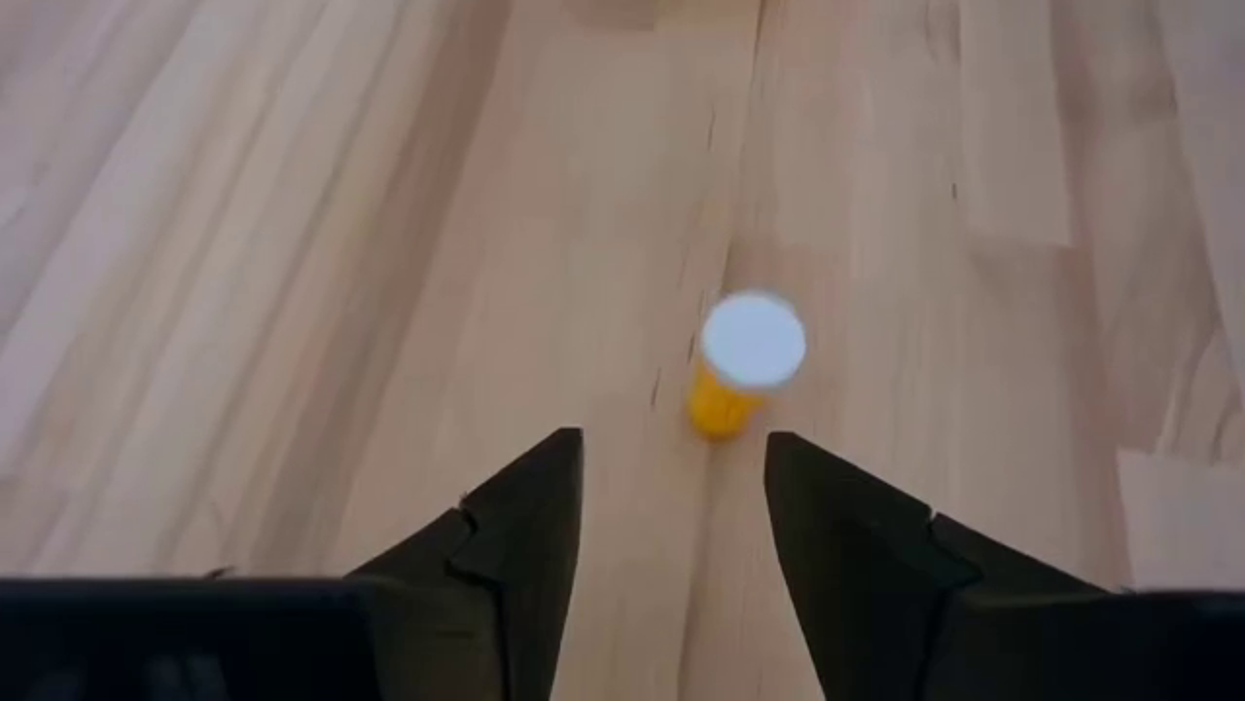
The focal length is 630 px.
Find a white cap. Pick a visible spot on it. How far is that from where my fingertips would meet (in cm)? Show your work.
Where the fingertips would meet: at (685, 469), depth ≈ 11.0 cm
White cap: at (753, 330), depth ≈ 16.1 cm
Forward = object depth - fingertip depth = 16.1 - 11.0 = 5.1 cm
Right of the fingertips ≈ 2.2 cm
Down from the fingertips ≈ -2.6 cm
Straight-line distance = √(forward² + right² + down²) = √(5.1² + 2.2² + (-2.6)²) = 6.1 cm
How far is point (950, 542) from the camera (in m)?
0.067
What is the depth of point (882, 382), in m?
0.218
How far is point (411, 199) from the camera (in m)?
0.239
